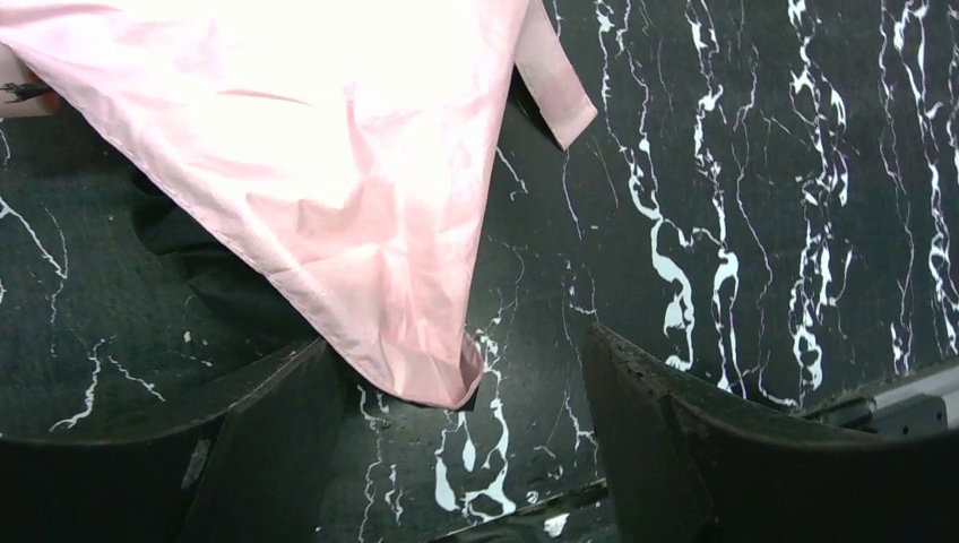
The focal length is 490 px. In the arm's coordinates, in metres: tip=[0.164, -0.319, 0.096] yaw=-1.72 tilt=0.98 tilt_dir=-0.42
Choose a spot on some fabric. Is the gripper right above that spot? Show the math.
Fabric: at (205, 84)
Spot straight below the gripper: (460, 334)
Gap right in the image ~ -0.071 m
Gap up in the image ~ 0.064 m
Image right, in the arm's axes = (cos(yaw), sin(yaw)) = (cos(-1.72), sin(-1.72)) = (-0.149, -0.989)
Image up, in the arm's axes = (-sin(yaw), cos(yaw)) = (0.989, -0.149)
Move = gap right * image right + gap up * image up = -0.071 * (-0.149, -0.989) + 0.064 * (0.989, -0.149) = (0.074, 0.061) m
Target = tip + move = (0.164, -0.319) + (0.074, 0.061) = (0.238, -0.258) m
Length of the move = sqrt(0.074**2 + 0.061**2) = 0.096 m
Lined up (within 0.02 m)? 0.096 >= 0.02, so no
